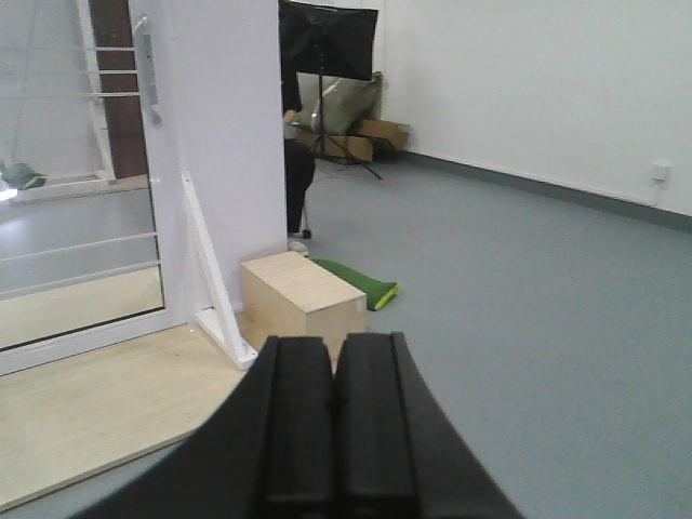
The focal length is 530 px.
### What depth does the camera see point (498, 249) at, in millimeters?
Its depth is about 2772 millimeters.

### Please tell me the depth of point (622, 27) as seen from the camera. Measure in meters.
I'd estimate 3.053 meters.

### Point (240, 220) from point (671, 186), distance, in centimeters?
Somewhere around 245.3 centimeters.

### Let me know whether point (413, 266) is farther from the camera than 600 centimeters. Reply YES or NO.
NO

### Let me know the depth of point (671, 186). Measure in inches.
It's roughly 118.1 inches from the lens.

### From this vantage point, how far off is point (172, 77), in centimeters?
It's about 175.2 centimeters away.

